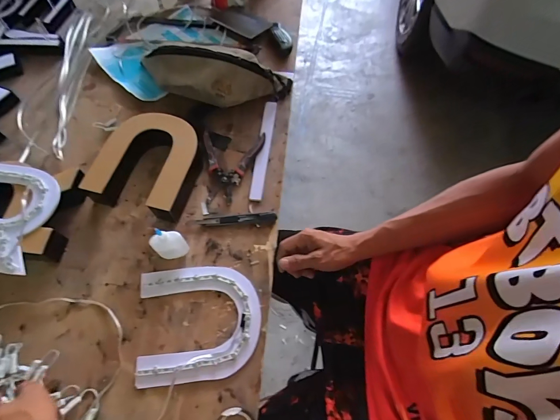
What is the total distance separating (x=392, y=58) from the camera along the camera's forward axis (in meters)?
1.918

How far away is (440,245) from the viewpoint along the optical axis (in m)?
0.466

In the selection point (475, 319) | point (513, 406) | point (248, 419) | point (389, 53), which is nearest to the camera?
point (513, 406)

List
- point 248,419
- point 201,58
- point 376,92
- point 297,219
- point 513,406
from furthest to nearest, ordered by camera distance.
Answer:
point 376,92
point 297,219
point 201,58
point 248,419
point 513,406

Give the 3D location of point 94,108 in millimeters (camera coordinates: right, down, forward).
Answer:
(-398, -217, 670)

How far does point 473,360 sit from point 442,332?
6.8 cm

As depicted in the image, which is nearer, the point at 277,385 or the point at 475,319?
the point at 475,319

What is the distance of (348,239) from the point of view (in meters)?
0.480

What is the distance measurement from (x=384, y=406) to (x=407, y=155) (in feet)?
4.509

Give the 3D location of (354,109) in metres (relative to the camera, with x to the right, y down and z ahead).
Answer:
(0.386, -0.523, 1.704)

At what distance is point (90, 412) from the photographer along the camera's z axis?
425 mm

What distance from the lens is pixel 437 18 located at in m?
1.337

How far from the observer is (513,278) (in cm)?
26.1

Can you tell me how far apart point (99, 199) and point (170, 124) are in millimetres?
186

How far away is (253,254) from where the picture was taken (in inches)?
21.18

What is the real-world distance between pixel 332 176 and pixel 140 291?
1.154m

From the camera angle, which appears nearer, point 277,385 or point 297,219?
point 277,385

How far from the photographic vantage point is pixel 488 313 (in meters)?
0.280

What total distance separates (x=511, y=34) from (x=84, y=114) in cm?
125.1

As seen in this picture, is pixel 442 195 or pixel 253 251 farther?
pixel 253 251

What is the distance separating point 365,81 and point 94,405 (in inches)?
71.16

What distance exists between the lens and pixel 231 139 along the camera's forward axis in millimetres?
640

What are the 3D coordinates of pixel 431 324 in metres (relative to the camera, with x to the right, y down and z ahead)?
(0.162, 0.123, 0.355)
